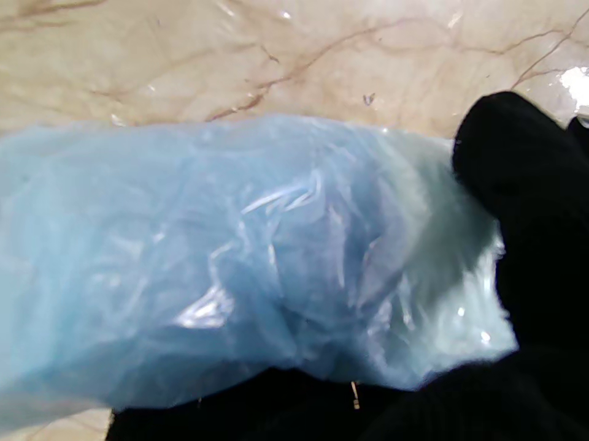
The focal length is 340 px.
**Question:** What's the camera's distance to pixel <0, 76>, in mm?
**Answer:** Approximately 89 millimetres.

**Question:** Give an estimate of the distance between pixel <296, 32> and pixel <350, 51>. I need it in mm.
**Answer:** Approximately 21 millimetres.

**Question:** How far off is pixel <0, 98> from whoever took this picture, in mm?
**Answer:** Approximately 91 millimetres.

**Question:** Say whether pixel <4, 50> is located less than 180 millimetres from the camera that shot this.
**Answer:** Yep.

